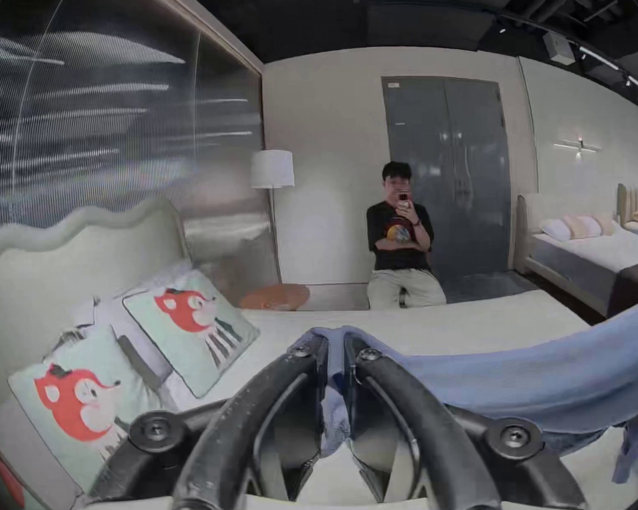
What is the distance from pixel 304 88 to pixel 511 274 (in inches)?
129.43

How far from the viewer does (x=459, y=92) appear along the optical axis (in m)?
1.898

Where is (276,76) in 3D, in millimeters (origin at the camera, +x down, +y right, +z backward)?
(-2064, -543, -2250)

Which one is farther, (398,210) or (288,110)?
(288,110)

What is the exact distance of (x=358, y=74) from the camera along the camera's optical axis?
208.2cm

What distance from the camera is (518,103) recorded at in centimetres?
173.2

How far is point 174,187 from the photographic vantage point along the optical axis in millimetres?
1240

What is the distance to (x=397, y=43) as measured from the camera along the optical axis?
6.036 feet

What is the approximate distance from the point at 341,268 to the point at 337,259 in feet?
0.385

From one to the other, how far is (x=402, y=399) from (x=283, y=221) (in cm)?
267.6

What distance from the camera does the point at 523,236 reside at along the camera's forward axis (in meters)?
2.034

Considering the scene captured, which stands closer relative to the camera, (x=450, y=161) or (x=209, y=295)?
(x=209, y=295)

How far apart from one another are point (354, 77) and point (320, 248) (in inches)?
77.90

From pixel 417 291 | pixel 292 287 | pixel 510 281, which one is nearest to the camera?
pixel 417 291

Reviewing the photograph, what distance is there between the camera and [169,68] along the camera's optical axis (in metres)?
1.012

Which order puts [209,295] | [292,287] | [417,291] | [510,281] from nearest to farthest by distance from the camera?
[209,295], [417,291], [292,287], [510,281]

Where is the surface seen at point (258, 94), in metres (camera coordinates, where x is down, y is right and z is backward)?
(-1.831, -0.739, -2.300)

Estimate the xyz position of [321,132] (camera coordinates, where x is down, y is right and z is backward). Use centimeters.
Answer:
(-130.7, 0.7, -233.9)

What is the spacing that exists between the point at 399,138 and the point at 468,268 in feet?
5.503

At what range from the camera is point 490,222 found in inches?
87.80

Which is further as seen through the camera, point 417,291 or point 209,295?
point 417,291

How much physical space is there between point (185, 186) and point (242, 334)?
1025 mm

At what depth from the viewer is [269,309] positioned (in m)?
1.497
